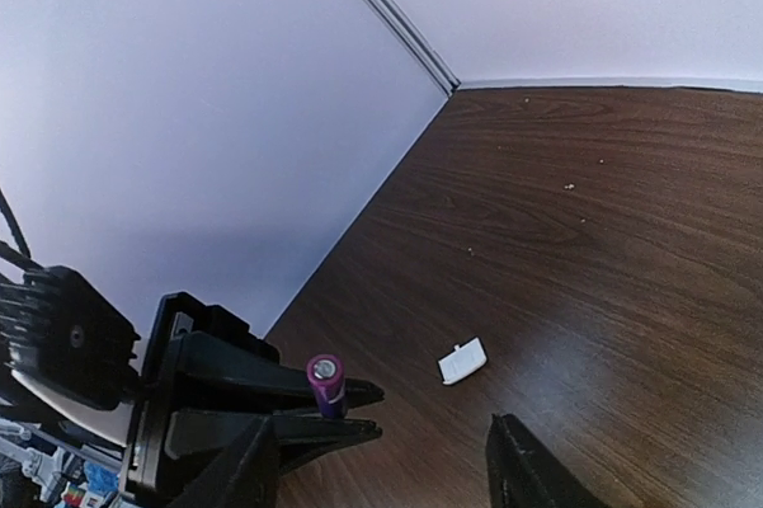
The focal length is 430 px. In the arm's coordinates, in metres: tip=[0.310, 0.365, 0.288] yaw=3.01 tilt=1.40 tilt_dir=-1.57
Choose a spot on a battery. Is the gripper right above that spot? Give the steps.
Battery: at (325, 370)
Where the gripper would land: below the image
Offset right in the image: about -0.018 m
Offset up in the image: about 0.026 m
Image right, in the arm's axes = (cos(yaw), sin(yaw)) = (cos(3.01), sin(3.01)) = (-0.991, 0.131)
Image up, in the arm's axes = (-sin(yaw), cos(yaw)) = (-0.131, -0.991)
Move = offset right * image right + offset up * image up = -0.018 * (-0.991, 0.131) + 0.026 * (-0.131, -0.991) = (0.014, -0.028) m
Target = tip + move = (0.310, 0.365) + (0.014, -0.028) = (0.324, 0.337) m
Length of the move = sqrt(0.014^2 + (-0.028)^2) = 0.031 m
Lined up (within 0.02 m)? 0.031 >= 0.02, so no
